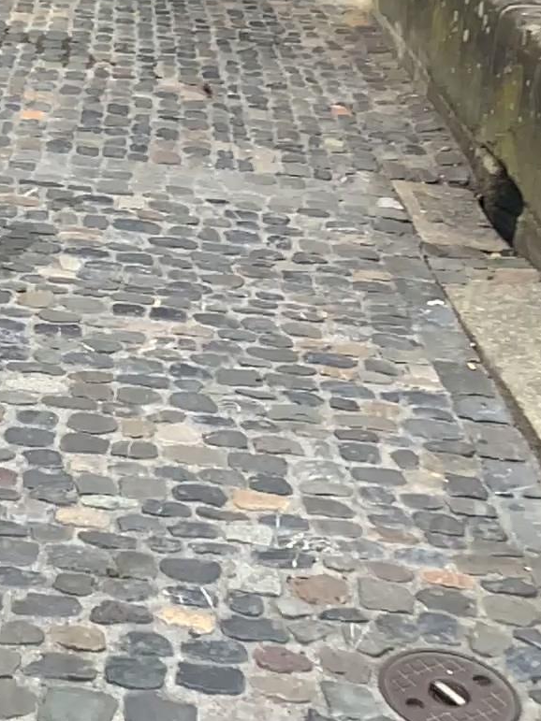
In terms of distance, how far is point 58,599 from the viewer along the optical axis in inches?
101

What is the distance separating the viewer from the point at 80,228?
13.9ft

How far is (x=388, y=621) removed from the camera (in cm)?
268

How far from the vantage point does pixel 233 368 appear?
3.54 meters

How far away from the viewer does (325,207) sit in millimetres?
4708

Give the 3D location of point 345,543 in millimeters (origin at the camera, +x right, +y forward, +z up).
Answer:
(143, 2897, -350)

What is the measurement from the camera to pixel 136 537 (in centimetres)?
279

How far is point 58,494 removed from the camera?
2888 millimetres

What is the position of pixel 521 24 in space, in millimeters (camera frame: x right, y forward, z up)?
(822, 4937, 1104)

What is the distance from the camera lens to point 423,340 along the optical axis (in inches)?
152

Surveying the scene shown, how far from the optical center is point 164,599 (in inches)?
103
